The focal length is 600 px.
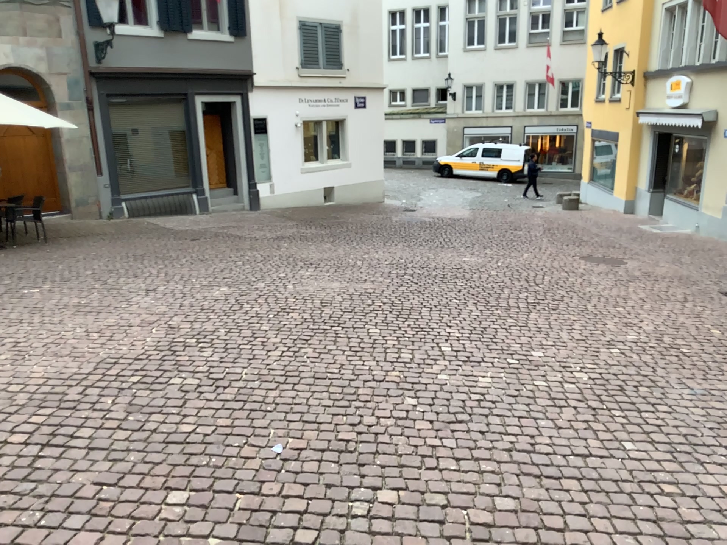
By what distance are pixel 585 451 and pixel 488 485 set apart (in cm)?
72

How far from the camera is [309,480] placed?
112 inches

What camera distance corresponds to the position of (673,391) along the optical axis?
14.1 feet

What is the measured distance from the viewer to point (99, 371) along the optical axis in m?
4.12

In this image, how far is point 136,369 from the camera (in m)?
4.20

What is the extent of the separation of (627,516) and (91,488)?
2.39m

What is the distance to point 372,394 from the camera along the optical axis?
12.9ft

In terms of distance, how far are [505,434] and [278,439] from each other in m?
1.29

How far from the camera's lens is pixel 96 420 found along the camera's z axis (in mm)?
3365

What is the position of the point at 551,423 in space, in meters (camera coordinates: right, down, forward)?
(1.17, 0.91, 3.62)

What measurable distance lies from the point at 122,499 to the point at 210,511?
0.40m

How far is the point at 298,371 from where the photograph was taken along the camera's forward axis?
429cm

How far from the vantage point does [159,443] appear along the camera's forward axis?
10.3ft

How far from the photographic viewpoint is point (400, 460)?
309 cm

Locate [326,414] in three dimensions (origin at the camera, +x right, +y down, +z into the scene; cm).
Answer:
(-18, 85, 359)

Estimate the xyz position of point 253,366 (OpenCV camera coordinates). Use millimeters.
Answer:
(-762, 680, 4375)
